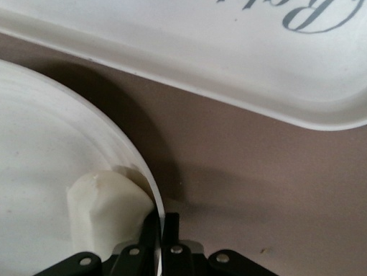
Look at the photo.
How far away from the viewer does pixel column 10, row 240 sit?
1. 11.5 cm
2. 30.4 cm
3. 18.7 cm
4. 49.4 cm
3. 18.7 cm
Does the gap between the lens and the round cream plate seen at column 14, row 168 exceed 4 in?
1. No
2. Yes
2. Yes
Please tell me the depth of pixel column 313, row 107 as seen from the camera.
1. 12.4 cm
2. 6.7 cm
1. 12.4 cm
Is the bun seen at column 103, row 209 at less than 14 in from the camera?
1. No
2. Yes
2. Yes
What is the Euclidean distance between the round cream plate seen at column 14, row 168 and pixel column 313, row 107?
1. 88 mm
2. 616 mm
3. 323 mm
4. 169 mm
4. 169 mm
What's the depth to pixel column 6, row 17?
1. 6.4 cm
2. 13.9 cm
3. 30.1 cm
2. 13.9 cm
